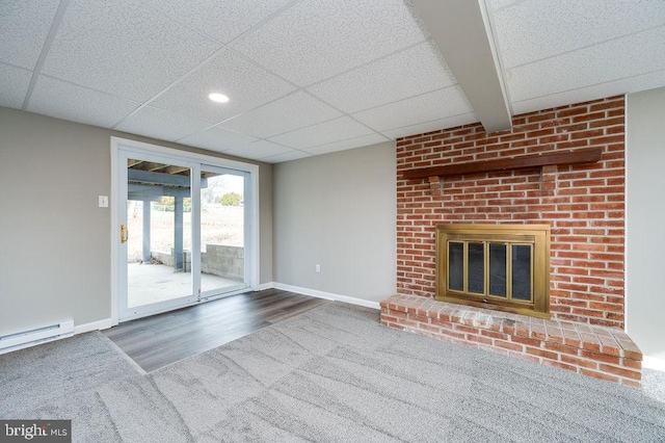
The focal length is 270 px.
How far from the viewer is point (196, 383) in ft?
6.47

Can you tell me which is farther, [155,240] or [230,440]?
[155,240]

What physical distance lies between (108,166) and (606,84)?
482 centimetres

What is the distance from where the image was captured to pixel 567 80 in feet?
6.77

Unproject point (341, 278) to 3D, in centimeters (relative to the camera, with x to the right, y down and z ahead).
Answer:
(13, 85, 407)

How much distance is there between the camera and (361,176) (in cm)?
387

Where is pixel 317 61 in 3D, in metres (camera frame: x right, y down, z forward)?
(-0.10, -1.08, 1.82)

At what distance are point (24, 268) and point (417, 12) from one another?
3902mm

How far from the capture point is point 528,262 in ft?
8.61

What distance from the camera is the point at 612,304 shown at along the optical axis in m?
2.30

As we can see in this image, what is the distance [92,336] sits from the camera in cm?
279

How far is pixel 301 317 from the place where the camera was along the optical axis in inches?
129

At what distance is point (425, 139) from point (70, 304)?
4327mm

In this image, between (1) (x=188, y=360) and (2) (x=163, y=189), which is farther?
(2) (x=163, y=189)

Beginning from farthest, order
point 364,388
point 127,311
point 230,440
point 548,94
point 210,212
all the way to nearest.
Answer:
point 210,212, point 127,311, point 548,94, point 364,388, point 230,440

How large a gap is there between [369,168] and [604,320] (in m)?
2.83

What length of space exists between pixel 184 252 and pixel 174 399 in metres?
2.47

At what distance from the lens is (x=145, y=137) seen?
3.38m

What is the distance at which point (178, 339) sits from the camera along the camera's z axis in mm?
2727

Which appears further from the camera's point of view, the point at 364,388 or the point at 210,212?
the point at 210,212

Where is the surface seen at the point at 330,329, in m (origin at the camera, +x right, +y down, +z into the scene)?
(-0.02, 1.17, 2.95)

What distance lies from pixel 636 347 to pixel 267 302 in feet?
12.4

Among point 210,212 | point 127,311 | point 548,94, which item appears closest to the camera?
point 548,94
